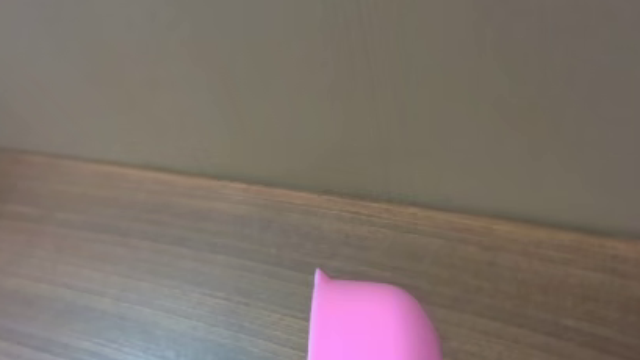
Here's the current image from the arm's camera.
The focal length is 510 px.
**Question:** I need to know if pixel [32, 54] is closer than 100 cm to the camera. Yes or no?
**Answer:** yes

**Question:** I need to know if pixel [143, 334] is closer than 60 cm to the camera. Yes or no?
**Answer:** yes

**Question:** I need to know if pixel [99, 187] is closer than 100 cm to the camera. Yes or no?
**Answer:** yes

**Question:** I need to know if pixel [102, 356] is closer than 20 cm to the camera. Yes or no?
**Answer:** no

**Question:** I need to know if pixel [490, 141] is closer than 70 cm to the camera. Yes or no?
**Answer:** yes

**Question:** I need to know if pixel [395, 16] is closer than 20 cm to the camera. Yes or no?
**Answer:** no

